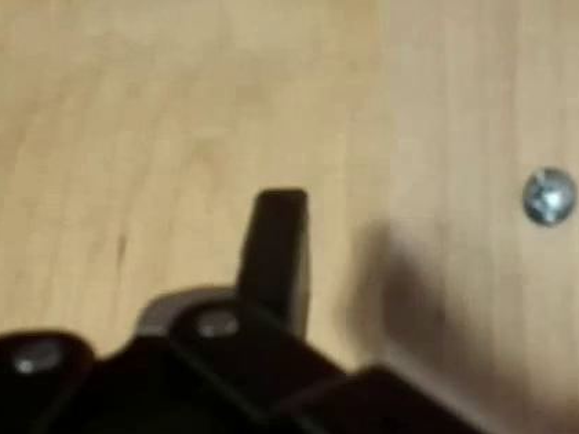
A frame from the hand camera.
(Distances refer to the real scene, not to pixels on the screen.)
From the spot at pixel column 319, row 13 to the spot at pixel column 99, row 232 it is 72 mm.
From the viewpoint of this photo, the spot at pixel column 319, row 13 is 191 mm away.
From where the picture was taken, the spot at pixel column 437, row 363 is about 155 mm away.
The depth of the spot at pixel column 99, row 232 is 226 mm.
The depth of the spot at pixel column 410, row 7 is 173 mm.
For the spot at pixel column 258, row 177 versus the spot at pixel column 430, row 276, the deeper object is the spot at pixel column 258, row 177.
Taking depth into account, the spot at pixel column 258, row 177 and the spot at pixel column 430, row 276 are 47 mm apart.
